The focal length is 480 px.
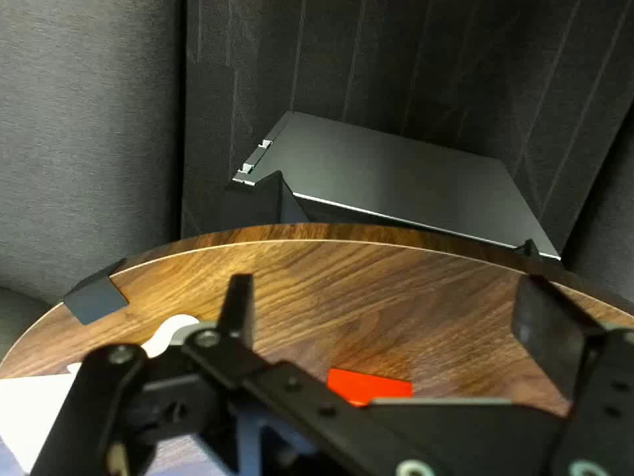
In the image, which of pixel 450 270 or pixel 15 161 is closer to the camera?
pixel 450 270

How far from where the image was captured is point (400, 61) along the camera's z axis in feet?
3.34

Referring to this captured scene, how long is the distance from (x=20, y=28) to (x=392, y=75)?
737mm

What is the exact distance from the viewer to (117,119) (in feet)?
3.17

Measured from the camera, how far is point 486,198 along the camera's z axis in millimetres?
885

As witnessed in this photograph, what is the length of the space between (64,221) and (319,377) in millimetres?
966

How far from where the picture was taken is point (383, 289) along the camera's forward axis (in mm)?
318

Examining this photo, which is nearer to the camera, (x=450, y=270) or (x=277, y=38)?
(x=450, y=270)

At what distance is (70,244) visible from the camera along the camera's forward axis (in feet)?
3.74

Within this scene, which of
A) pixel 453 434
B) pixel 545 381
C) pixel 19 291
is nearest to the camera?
pixel 453 434

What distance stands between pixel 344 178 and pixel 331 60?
0.34m

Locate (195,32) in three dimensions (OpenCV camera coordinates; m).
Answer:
(-0.266, -0.447, 1.045)

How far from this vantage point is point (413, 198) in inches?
32.38

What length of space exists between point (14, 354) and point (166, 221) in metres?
0.78

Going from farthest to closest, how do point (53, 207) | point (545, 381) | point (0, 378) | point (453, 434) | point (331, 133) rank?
1. point (53, 207)
2. point (331, 133)
3. point (0, 378)
4. point (545, 381)
5. point (453, 434)

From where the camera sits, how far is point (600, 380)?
0.10m

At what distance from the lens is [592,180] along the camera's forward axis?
3.511 ft

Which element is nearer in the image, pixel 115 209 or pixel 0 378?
pixel 0 378

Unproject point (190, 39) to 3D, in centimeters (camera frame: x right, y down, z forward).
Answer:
(-27.8, -43.4, 105.2)

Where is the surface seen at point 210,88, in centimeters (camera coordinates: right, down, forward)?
(-24.4, -34.1, 109.6)

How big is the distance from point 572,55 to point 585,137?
0.17m

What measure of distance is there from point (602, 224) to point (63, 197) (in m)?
1.16

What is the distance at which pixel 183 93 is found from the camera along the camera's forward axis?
110.8 cm
